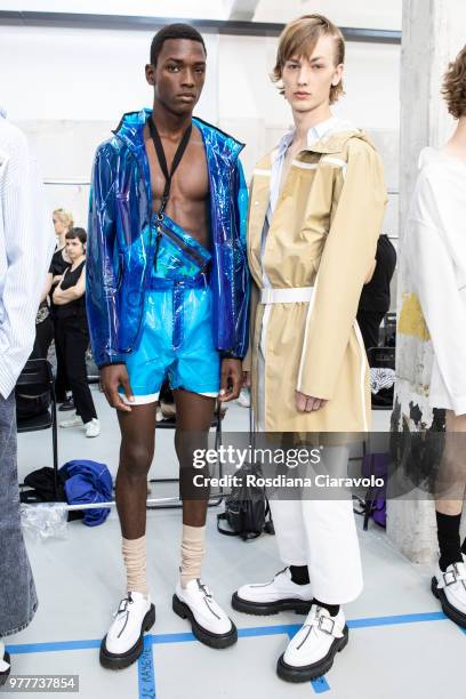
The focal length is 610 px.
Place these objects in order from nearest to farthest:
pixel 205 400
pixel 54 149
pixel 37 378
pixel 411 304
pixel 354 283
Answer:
1. pixel 354 283
2. pixel 205 400
3. pixel 411 304
4. pixel 37 378
5. pixel 54 149

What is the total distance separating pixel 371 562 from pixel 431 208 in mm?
1451

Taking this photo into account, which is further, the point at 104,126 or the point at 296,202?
the point at 104,126

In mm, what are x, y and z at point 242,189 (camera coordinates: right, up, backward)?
(32, 526, -2014)

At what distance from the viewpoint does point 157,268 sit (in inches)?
74.8

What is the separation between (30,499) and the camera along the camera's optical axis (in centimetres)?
306

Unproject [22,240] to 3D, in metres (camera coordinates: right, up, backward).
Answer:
(-0.51, 0.26, -1.48)

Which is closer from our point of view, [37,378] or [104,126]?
[37,378]

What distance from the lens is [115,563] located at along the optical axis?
2549mm

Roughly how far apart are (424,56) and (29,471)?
10.2 ft

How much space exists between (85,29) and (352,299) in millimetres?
6764

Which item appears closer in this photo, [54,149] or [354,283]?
[354,283]

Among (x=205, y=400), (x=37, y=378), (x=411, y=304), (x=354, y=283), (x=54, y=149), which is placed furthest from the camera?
(x=54, y=149)

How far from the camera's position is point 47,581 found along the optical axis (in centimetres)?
241

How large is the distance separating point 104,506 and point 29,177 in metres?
1.82

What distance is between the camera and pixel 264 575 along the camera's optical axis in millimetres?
2449

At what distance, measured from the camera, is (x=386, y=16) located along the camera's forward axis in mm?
7281

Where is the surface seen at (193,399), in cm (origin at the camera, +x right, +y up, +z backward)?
(-13, -16, -199)

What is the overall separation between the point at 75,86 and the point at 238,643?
6822 millimetres

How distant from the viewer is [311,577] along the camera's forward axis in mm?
1873

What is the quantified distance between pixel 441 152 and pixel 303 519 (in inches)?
48.5

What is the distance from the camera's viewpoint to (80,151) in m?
7.22

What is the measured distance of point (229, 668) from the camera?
6.06ft
